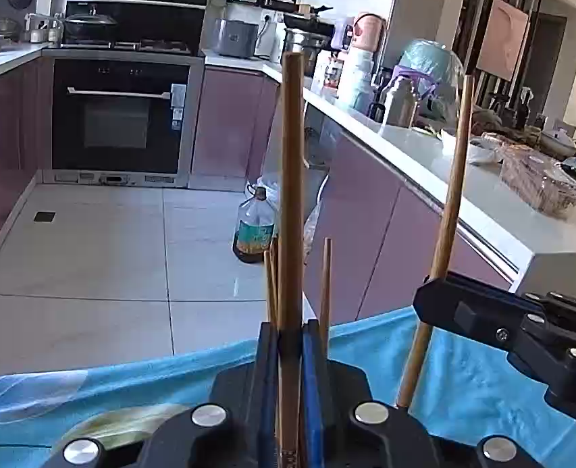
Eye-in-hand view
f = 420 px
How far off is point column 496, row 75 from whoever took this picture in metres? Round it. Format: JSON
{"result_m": 3.3}
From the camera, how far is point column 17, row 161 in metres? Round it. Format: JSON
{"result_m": 1.7}
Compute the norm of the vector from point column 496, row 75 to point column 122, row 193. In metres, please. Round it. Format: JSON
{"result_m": 3.3}
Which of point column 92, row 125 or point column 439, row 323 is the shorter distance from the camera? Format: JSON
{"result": "point column 439, row 323"}
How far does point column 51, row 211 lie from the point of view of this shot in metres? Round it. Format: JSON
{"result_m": 1.9}
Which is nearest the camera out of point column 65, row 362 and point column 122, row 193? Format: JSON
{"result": "point column 65, row 362"}
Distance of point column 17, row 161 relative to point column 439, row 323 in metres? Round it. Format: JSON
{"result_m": 2.1}
